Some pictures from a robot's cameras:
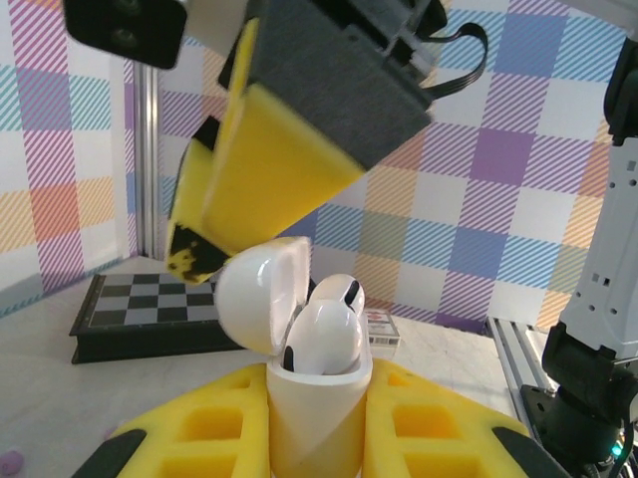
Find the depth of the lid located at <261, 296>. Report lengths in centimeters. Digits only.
7.1
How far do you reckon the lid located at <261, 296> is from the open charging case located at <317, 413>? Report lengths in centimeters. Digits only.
2.3
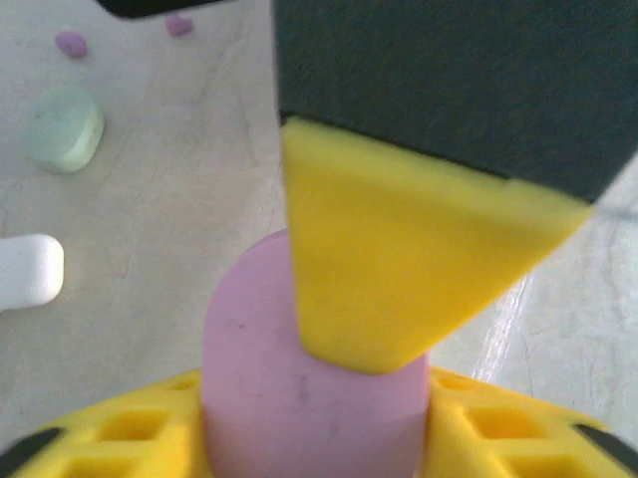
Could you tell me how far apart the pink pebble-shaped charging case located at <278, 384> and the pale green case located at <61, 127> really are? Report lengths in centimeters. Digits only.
26.2
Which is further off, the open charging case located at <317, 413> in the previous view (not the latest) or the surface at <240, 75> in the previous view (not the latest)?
surface at <240, 75> in the previous view (not the latest)
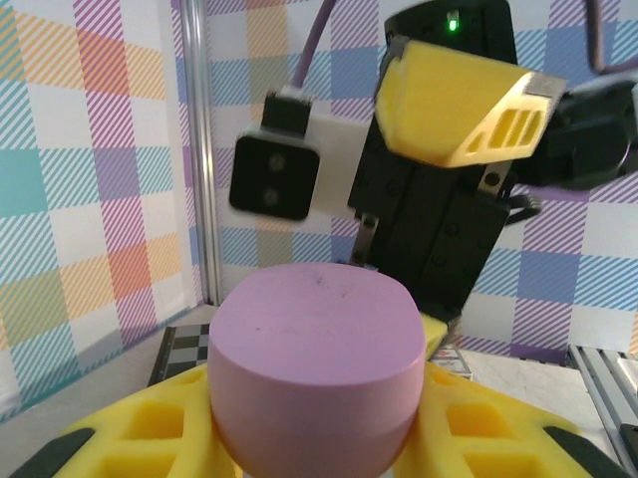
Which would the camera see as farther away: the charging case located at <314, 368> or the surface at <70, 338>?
surface at <70, 338>
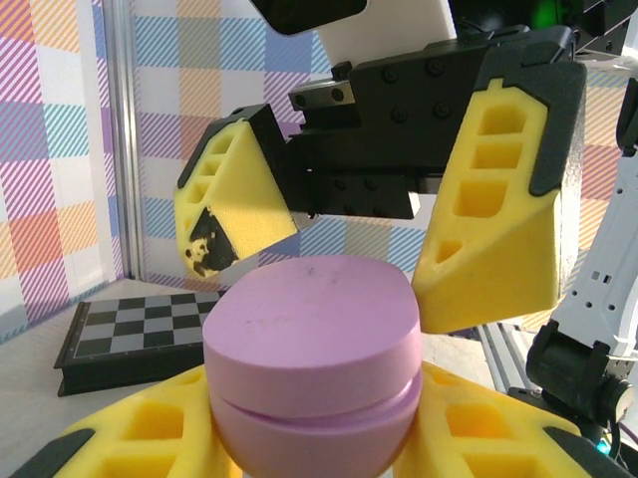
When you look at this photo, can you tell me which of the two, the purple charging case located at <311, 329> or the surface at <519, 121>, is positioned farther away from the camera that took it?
surface at <519, 121>
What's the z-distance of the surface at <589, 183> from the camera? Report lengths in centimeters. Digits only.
65.0
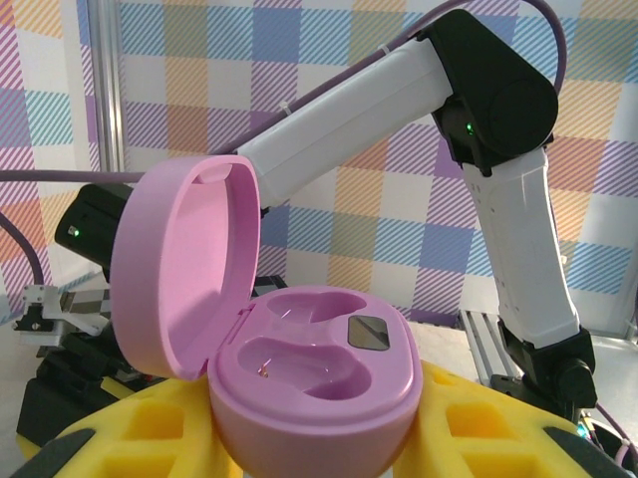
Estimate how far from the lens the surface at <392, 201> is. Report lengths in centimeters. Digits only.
73.4
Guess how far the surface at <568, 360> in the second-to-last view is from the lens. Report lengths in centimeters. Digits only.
38.7
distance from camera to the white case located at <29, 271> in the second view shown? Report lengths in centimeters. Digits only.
22.7
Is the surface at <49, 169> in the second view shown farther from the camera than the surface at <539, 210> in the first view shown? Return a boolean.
False
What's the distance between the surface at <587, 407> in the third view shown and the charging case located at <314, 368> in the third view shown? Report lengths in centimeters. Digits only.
62.0
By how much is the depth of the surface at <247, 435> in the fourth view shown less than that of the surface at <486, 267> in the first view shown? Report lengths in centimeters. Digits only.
65.7
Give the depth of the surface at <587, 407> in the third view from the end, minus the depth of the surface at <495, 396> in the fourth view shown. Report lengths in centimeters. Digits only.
44.6
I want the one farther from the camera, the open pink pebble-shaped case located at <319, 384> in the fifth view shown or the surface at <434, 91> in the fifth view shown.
surface at <434, 91> in the fifth view shown
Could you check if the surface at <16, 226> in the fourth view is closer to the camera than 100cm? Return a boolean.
True
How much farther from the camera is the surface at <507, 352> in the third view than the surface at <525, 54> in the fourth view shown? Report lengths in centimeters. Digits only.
61.7
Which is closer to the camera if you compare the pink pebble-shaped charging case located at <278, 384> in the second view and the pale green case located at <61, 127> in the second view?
pink pebble-shaped charging case
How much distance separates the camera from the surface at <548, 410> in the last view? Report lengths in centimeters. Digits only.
40.1
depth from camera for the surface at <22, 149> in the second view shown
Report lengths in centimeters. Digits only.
27.4
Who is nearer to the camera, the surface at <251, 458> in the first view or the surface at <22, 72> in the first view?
surface at <251, 458> in the first view
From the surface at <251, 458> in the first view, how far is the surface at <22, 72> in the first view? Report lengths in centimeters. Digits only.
70.4
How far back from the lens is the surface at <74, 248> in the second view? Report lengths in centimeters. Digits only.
25.3
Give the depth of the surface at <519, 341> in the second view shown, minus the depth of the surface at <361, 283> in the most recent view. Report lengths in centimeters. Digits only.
-54.3
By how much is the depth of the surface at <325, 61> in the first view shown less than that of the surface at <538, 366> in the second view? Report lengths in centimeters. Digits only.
14.8
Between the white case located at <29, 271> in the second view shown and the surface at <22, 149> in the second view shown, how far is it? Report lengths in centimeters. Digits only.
10.3
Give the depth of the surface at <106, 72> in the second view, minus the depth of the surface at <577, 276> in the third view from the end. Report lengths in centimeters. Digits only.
-35.3
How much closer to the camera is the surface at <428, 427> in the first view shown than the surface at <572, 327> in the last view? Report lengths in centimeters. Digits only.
30.9
